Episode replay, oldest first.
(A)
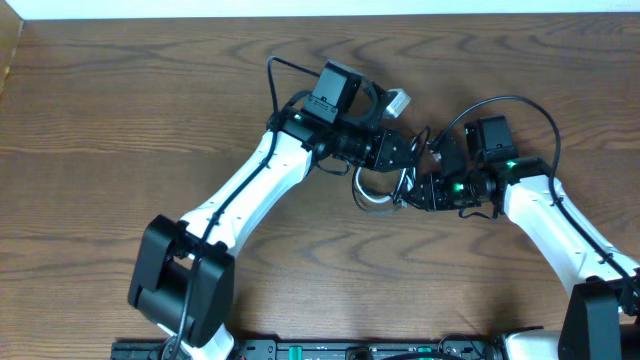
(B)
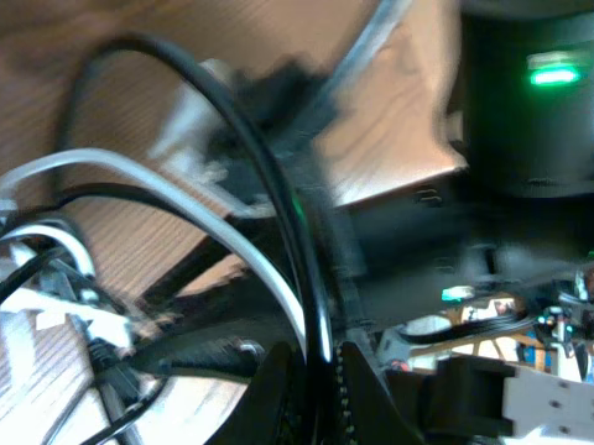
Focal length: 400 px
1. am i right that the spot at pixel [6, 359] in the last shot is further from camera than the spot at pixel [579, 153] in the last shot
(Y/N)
Y
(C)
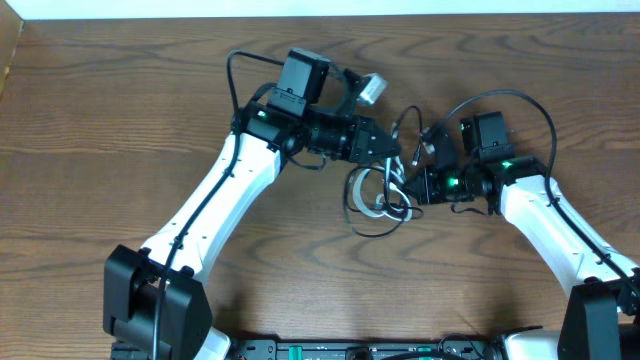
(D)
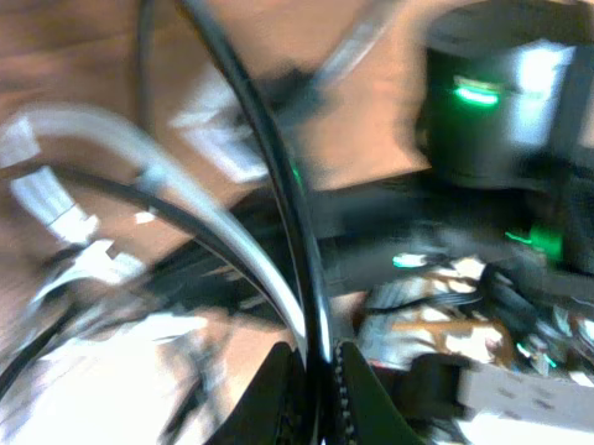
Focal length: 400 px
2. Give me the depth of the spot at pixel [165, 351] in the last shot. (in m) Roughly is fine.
0.32 m
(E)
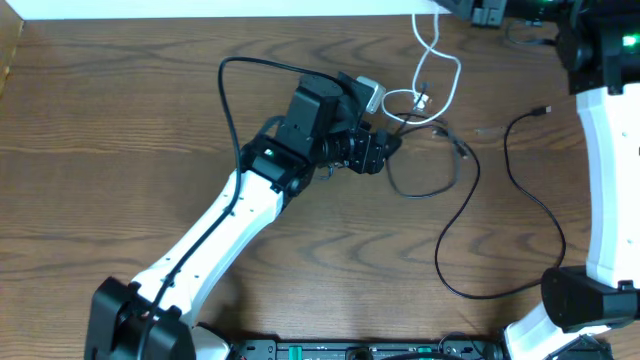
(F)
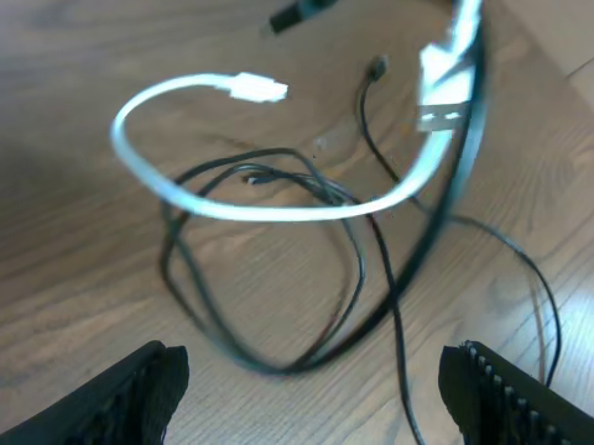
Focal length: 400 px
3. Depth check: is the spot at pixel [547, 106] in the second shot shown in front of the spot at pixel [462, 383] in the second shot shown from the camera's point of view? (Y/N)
Y
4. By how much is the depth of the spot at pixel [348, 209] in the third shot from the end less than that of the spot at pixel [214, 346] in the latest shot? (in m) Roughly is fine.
0.10 m
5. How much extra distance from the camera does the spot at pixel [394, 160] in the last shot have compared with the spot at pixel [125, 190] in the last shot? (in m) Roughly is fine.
0.12 m
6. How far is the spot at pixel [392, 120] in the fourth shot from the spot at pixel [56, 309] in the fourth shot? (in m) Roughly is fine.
0.61 m
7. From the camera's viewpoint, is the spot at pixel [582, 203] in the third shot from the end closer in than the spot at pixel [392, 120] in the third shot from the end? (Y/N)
Y
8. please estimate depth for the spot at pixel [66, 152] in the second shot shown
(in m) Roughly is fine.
0.24 m
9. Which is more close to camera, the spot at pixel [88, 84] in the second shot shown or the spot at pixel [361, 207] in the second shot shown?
the spot at pixel [361, 207] in the second shot shown
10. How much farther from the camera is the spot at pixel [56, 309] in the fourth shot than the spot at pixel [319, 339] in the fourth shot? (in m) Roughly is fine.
0.18 m
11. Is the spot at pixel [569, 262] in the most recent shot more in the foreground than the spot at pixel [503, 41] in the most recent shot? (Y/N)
Y
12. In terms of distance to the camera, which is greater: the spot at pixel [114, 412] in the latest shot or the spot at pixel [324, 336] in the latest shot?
the spot at pixel [324, 336] in the latest shot
